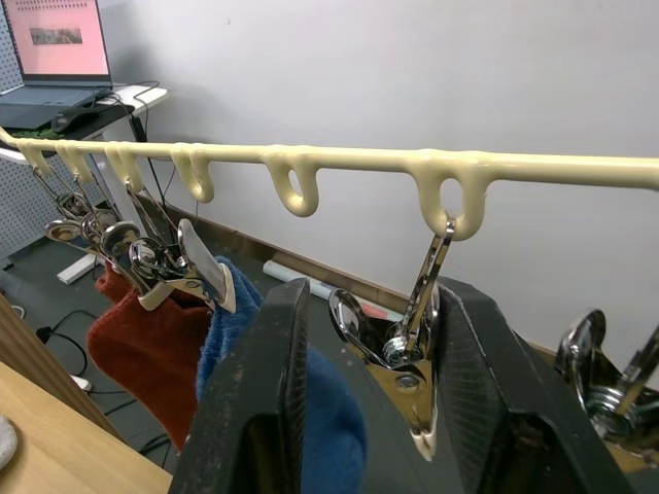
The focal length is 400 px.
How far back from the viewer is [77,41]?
3.411 ft

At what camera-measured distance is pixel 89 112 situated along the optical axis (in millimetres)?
944

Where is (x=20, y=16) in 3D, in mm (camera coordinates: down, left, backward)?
(-618, 833, -1072)

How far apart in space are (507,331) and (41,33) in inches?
55.45

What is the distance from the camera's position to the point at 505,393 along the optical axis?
2.40 inches

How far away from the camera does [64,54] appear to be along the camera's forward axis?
1067 millimetres

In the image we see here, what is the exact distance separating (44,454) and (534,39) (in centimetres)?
82.8

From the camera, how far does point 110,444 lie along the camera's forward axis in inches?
12.30

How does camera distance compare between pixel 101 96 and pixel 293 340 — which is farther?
pixel 101 96

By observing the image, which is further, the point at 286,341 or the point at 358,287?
the point at 358,287

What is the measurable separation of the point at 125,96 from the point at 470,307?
119.1cm

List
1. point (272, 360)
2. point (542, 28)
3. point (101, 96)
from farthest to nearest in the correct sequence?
point (101, 96) → point (542, 28) → point (272, 360)

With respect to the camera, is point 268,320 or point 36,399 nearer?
point 268,320

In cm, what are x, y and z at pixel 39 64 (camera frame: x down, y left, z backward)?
(-50.7, 80.7, -110.6)

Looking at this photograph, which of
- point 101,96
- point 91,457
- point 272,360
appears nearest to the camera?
point 272,360

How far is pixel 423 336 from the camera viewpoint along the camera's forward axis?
9.1 cm

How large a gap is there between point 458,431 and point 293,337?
3.7 cm

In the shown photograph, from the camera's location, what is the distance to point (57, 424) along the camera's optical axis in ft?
1.07

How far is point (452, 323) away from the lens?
0.08m

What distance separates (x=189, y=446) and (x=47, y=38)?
138.0 cm

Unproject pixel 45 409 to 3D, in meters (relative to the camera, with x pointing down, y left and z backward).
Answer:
(0.138, 0.240, -0.337)

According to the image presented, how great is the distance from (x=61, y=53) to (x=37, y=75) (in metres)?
0.12

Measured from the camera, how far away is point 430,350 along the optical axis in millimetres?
103
